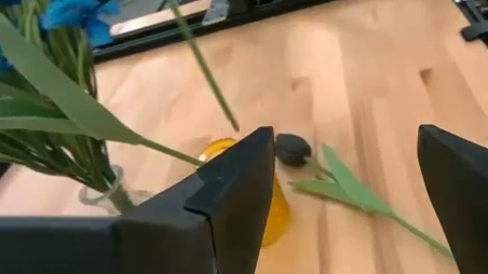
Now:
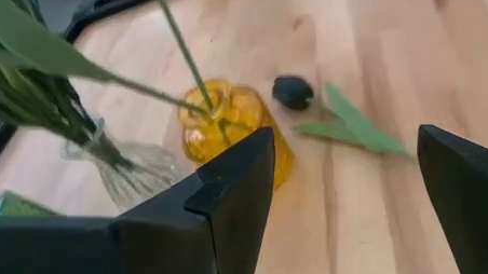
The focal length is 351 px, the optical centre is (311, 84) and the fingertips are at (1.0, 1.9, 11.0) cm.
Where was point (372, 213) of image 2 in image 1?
[362, 269]
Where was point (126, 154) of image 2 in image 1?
[137, 202]
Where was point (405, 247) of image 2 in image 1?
out of view
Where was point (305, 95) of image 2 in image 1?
[303, 153]
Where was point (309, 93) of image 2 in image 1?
[307, 151]
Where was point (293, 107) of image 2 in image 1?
[290, 164]
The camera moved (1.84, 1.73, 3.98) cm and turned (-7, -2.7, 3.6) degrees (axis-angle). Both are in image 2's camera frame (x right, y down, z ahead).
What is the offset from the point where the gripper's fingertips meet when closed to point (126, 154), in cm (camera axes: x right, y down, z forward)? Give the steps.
Same point in image 1: (137, 202)
Lens distortion: small
Without the rotation = (137, 202) rotated by (7, 2.7, -3.6) degrees = (169, 163)
Parallax in x = 169 - 126 = 43 px
Pixels from centre = 169 - 311 = -142 px
Depth = (focal length · move right - pixels from centre · move ahead) / parallax = (351 · 1.84 - (-142) · 3.98) / 43 = (645.84 - (-565.16)) / 43 = 1211 / 43 = 28.2 cm
Right of the camera = (x - centre x) · depth / focal length = (126 - 311) · 28.2 / 351 = -14.9 cm
Down from the camera = (y - centre y) · depth / focal length = (154 - 84) · 28.2 / 351 = 5.6 cm
From the fingertips = (right, down, depth) - fingertips = (-14.9, 5.6, 28.2) - (1.0, 1.9, 11.0) = (-15.9, 3.7, 17.2) cm
If I closed now, would that point be between the fingertips? no
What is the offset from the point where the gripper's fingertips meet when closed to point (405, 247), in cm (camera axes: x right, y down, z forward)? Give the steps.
Same point in image 1: out of view, so can't triangulate
Depth ≈ 23.7 cm
Right of the camera = (x - centre x) · depth / focal length = (405 - 311) · 23.7 / 351 = 6.3 cm
Down from the camera = (y - centre y) · depth / focal length = (247 - 84) · 23.7 / 351 = 11.0 cm
From the fingertips = (right, down, depth) - fingertips = (6.3, 11.0, 23.7) - (1.0, 1.9, 11.0) = (5.3, 9.1, 12.7) cm
If I closed now, would that point be between the fingertips? no
